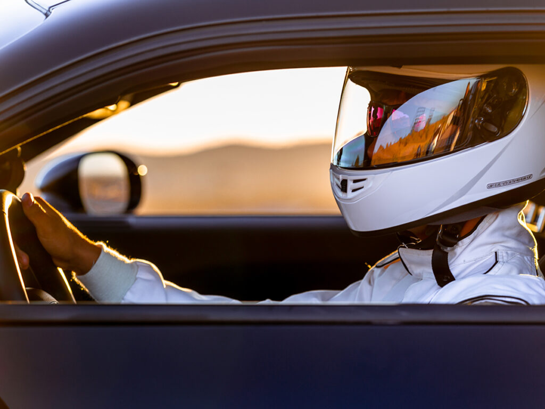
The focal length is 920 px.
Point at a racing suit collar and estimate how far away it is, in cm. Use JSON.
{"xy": [477, 246], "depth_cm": 117.3}
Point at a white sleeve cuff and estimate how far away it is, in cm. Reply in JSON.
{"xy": [109, 276], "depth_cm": 128.6}
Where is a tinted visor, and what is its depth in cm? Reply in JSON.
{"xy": [423, 116], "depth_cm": 119.3}
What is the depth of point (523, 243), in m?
1.186
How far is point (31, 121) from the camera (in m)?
0.989
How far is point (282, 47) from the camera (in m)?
0.984
